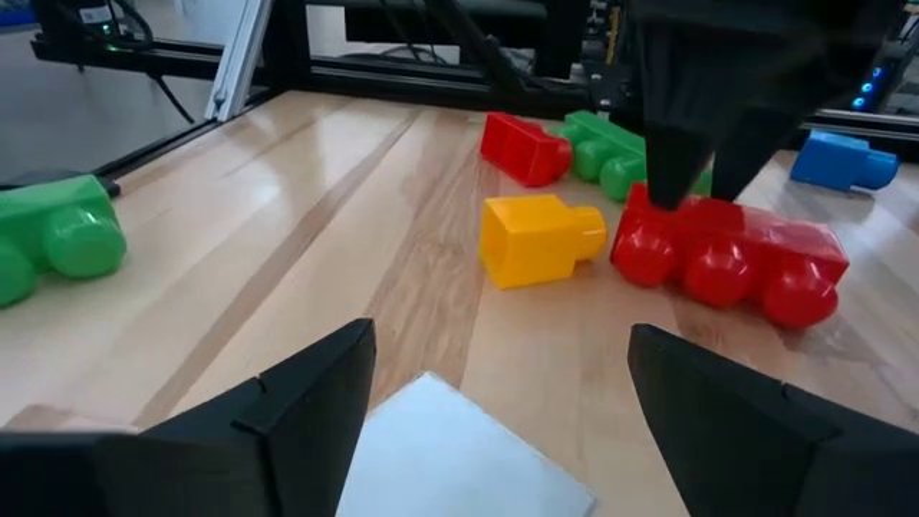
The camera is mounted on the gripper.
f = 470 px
Horizontally, the lime-green brick at (62,237) is offset from the gripper to the left.
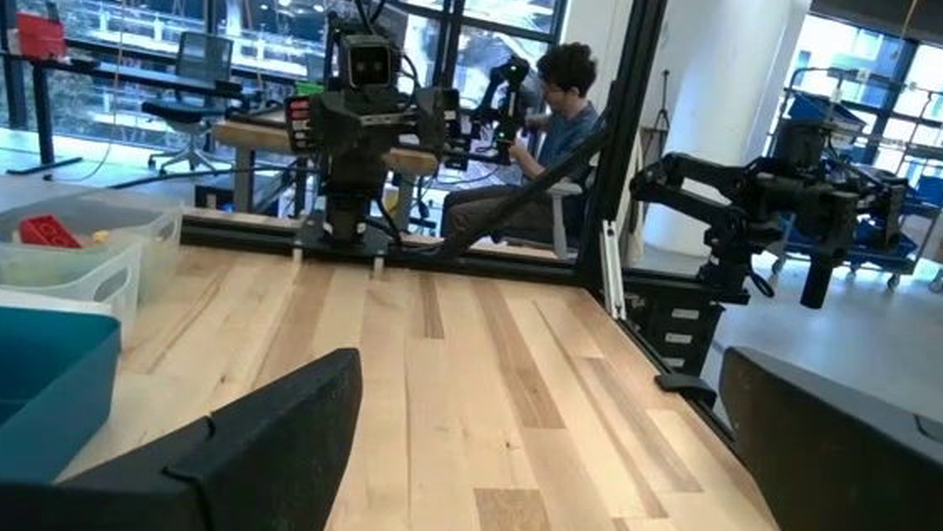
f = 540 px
Horizontally, the box at (37,352) is offset from the gripper to the left.
